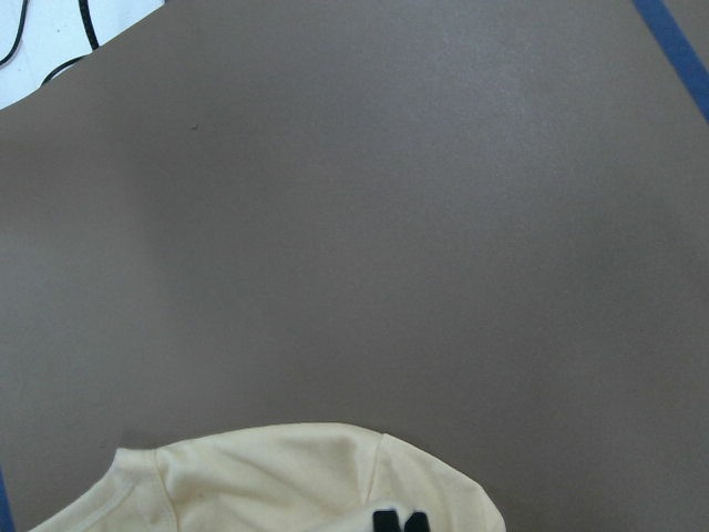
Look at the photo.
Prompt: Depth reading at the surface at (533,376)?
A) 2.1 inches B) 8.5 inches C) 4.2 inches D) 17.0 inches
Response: B

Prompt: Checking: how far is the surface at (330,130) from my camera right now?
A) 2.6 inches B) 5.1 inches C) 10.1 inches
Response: C

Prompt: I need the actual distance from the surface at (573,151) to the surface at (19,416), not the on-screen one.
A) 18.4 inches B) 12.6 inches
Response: B

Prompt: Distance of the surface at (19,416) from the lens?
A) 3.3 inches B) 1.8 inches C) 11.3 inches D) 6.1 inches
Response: C

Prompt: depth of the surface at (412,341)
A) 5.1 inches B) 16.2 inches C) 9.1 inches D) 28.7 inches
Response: C

